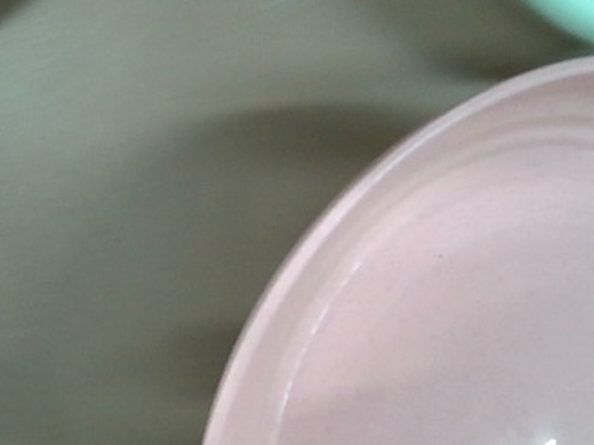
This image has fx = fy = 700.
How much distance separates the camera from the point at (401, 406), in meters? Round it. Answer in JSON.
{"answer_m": 0.17}
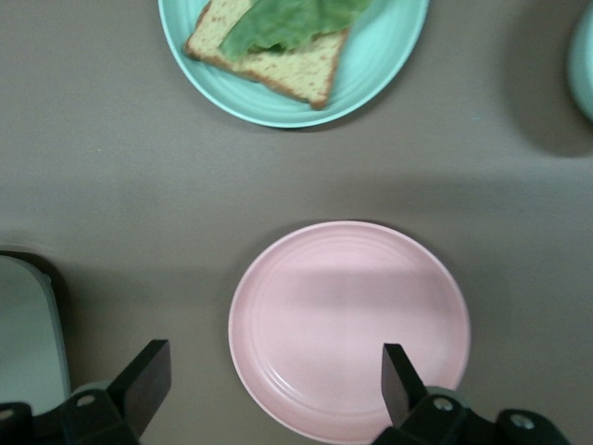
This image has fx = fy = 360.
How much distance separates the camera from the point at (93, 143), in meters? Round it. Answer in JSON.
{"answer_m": 0.31}
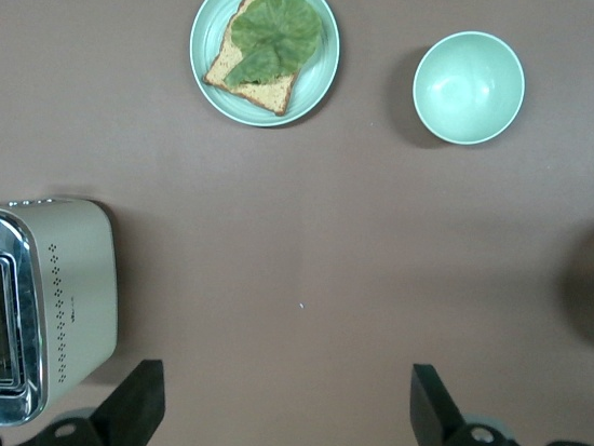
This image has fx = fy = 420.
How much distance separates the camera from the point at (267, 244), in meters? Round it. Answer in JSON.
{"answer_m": 0.60}
